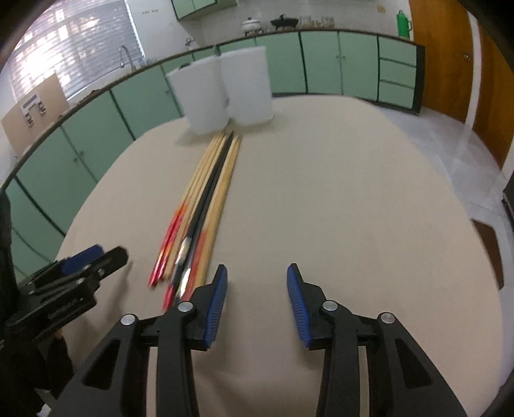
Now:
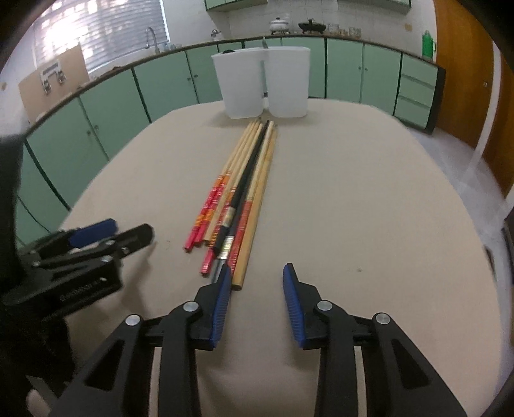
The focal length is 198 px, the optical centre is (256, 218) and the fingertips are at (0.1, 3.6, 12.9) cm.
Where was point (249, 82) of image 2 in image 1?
[209, 94]
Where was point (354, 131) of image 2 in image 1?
[324, 130]
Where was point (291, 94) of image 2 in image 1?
[253, 100]
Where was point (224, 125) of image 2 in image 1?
[191, 142]
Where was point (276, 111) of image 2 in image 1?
[242, 119]
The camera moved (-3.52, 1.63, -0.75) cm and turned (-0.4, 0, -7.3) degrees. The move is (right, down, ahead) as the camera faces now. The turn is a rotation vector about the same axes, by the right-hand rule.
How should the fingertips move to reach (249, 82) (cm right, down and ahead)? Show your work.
Same point in image 1: (209, 94)
Lens distortion: too large to triangulate
Depth by eye ≈ 24.7 cm
Right of the camera ≈ -1.1 cm
Down from the camera ≈ -20.4 cm
Offset = (right, down, depth) - fingertips = (-1.1, -20.4, 24.7) - (0.1, 3.6, 12.9) = (-1.2, -24.0, 11.8) cm
Would the fingertips close on that exact spot? no
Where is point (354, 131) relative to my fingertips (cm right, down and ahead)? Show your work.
Same point in image 1: (324, 130)
Lens distortion: too large to triangulate
Depth by eye ≈ 24.1 cm
Right of the camera ≈ 14.1 cm
Down from the camera ≈ -12.5 cm
Offset = (right, down, depth) - fingertips = (14.1, -12.5, 24.1) - (0.1, 3.6, 12.9) = (14.0, -16.1, 11.2) cm
Would the fingertips close on that exact spot? no
